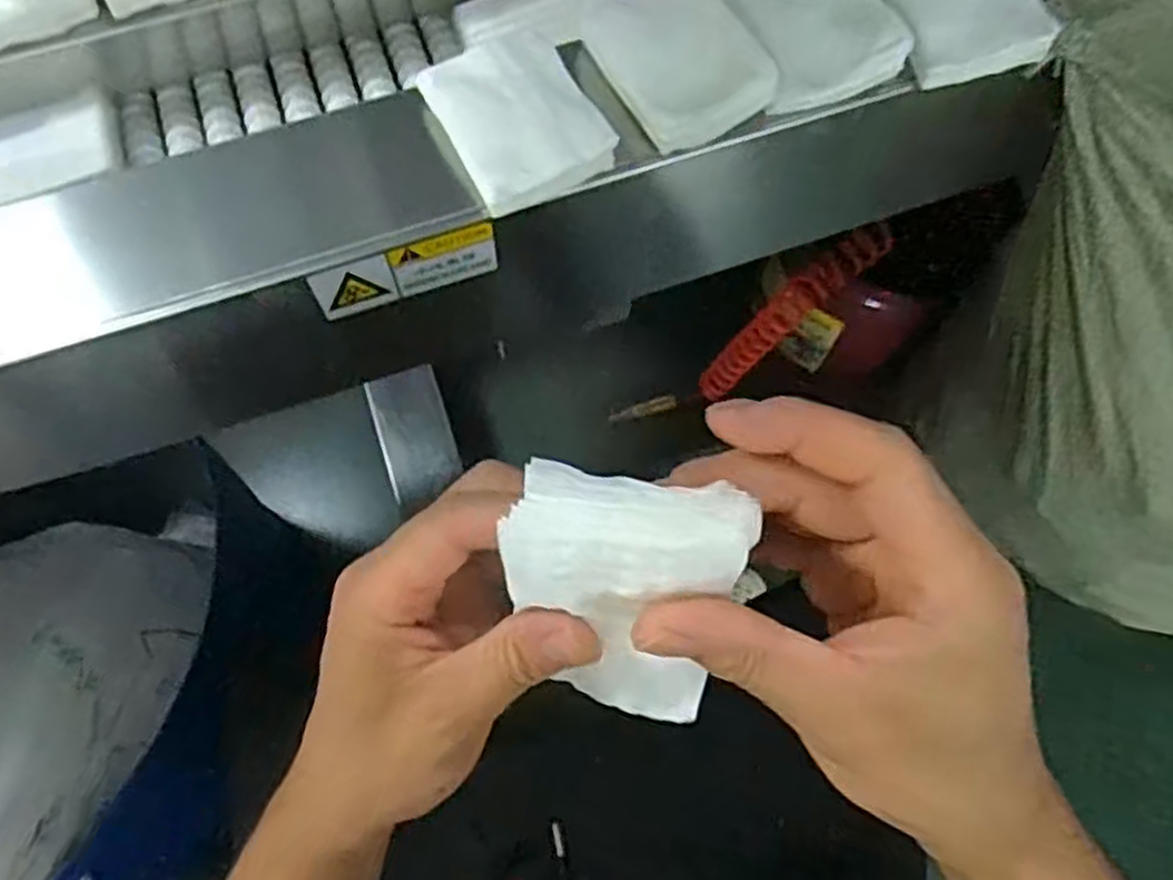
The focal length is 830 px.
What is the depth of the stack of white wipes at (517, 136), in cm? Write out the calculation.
Opposite edges: (477, 45), (565, 193)
Real size ~ 9.3 cm
Size in pixels = sqrt((565 - 477)**2 + (193 - 45)**2) = 172 px
Distance from the camera = focal length * real size / size in pixels = 830 * 9.3 / 172 = 44.9 cm
